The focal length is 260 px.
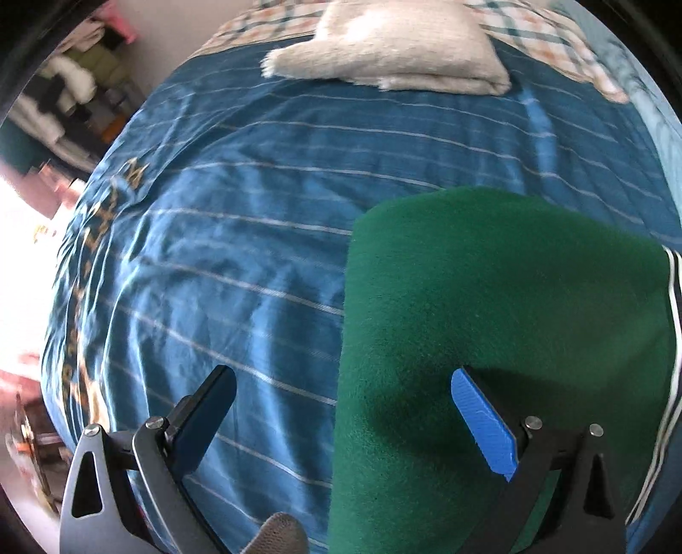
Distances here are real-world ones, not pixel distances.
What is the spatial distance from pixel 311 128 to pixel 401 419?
281mm

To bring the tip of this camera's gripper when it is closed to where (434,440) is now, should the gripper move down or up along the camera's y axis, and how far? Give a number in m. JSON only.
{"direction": "down", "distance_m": 0.037}

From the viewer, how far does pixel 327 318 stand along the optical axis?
189 millimetres

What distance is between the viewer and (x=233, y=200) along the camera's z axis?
0.764ft

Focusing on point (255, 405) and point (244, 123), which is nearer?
point (255, 405)

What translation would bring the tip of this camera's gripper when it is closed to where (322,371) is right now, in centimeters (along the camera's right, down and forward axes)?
(-1.4, 2.4, 4.7)

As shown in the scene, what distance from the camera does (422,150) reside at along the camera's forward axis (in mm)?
218

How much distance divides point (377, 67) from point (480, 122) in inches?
5.44

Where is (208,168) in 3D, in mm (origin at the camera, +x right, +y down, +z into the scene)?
(-157, -140, 253)

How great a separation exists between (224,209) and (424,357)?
0.733 ft

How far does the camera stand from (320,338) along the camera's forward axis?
185 mm

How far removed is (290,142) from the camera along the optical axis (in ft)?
0.805

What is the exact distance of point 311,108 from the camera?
0.845 feet

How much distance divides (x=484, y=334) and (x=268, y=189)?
217mm

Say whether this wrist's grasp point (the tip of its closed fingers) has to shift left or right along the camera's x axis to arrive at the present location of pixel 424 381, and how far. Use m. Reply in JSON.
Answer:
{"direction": "right", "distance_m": 0.038}

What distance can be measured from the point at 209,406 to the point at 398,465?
0.086m

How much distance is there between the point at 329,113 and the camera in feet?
0.826

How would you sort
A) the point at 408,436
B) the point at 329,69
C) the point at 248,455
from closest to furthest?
the point at 408,436 < the point at 248,455 < the point at 329,69

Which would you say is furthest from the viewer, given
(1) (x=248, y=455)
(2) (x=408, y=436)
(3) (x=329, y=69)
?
(3) (x=329, y=69)

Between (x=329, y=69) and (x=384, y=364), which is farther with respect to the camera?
(x=329, y=69)

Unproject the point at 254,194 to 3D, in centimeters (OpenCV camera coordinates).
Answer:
(-8.5, -9.0, 23.1)

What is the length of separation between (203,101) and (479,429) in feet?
1.657

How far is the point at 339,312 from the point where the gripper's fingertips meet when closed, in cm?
6.1

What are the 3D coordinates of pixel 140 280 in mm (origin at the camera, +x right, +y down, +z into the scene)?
(-224, -9, 227)

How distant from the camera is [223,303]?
205 mm

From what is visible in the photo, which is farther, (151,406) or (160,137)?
(160,137)

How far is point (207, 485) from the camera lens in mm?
157
